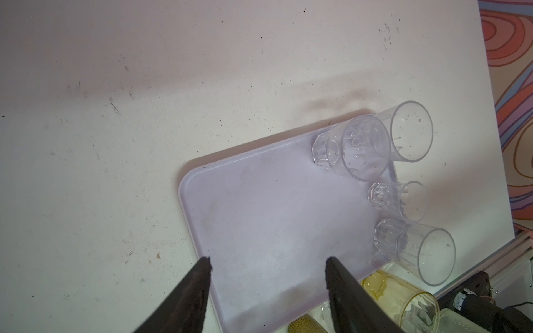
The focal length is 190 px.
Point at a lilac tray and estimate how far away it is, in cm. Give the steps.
Position in the image: (274, 214)
Endpoints: (260, 147), (311, 308)
Span in pixels = √((311 − 260)² + (308 − 147)²) = 169 px
Actual span ≈ 27.1 cm
Distance from the camera = focal length × actual span ÷ span in pixels = 190 × 27.1 ÷ 169 = 30.5 cm
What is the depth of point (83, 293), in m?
0.238
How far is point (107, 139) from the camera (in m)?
0.244
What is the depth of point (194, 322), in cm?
7.9
